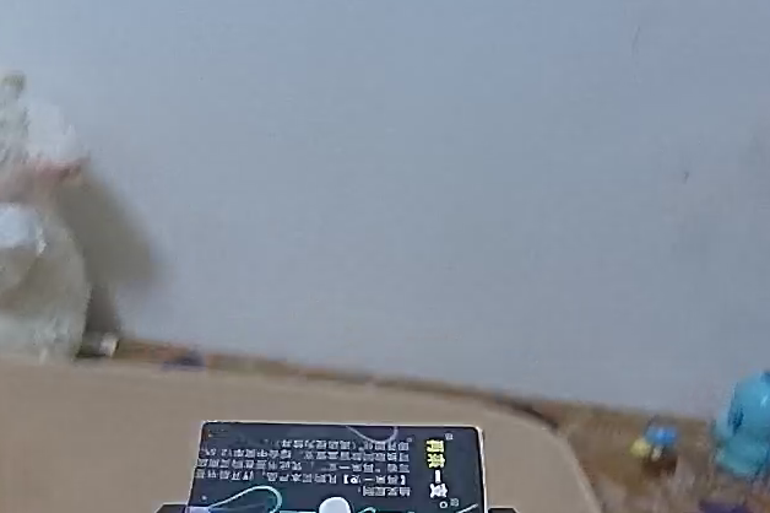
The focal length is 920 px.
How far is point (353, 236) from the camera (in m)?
0.660
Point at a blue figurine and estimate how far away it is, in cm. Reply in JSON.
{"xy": [750, 430], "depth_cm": 56.5}
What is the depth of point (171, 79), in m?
0.644
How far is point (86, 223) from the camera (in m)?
0.698
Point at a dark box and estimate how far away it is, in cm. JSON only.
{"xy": [335, 507], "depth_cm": 13.3}
